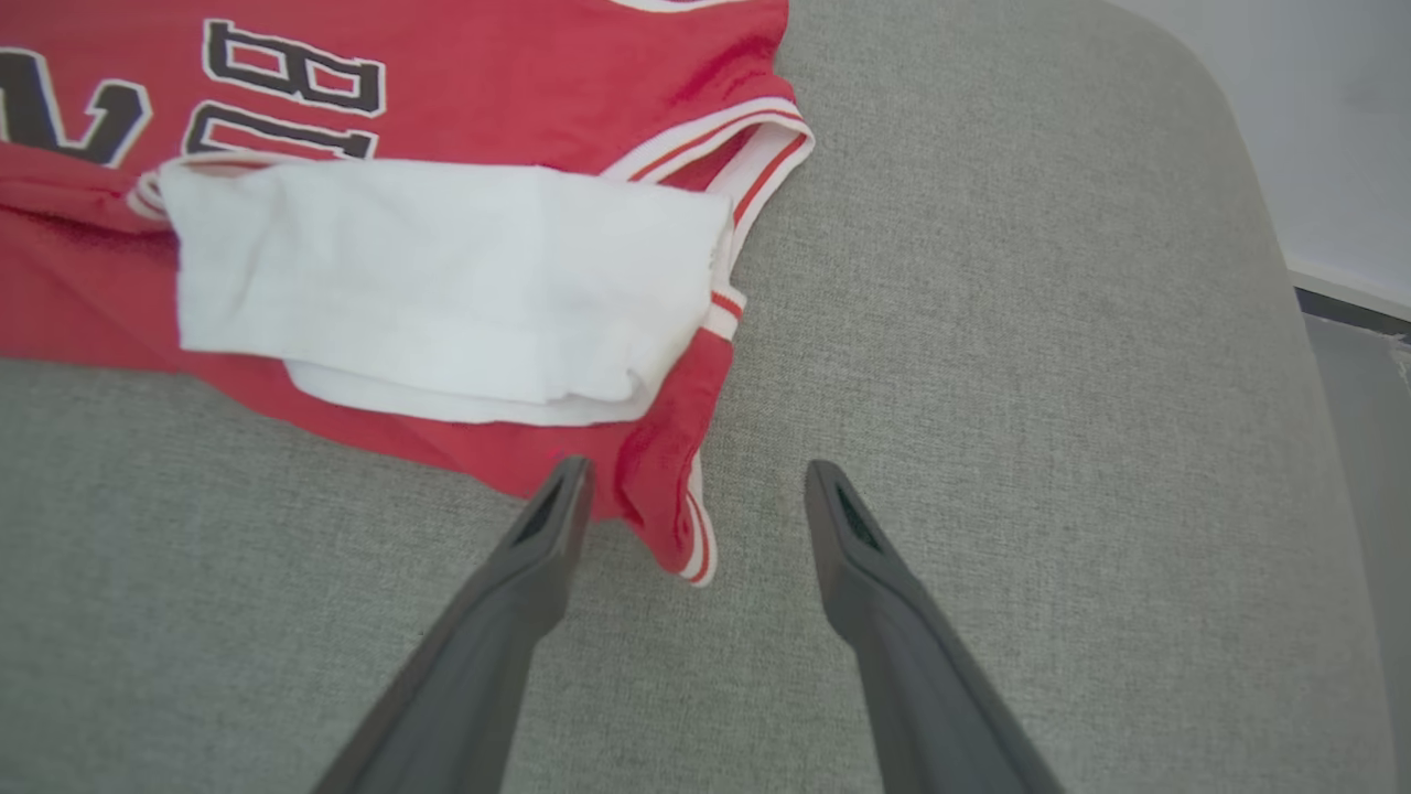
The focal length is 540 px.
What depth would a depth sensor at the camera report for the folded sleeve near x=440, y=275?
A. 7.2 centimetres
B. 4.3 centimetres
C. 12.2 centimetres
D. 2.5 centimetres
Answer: C. 12.2 centimetres
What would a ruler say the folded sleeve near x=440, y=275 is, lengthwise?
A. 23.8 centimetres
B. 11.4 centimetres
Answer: B. 11.4 centimetres
